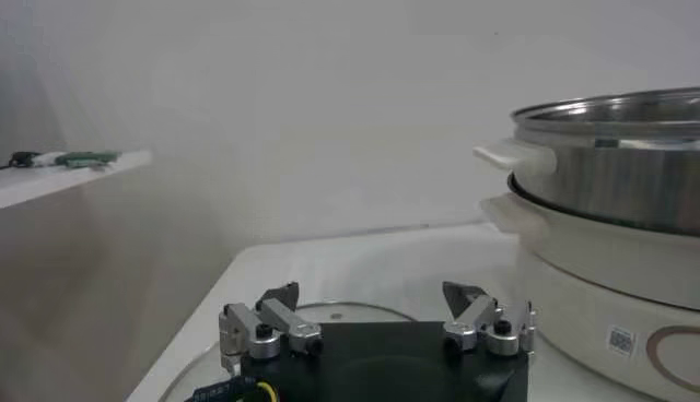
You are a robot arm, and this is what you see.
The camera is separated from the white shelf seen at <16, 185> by 0.36 meters.
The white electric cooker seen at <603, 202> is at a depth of 0.26 meters.
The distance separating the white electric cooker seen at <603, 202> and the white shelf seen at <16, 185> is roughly 0.53 meters.
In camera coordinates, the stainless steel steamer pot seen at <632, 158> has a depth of 0.24 meters.
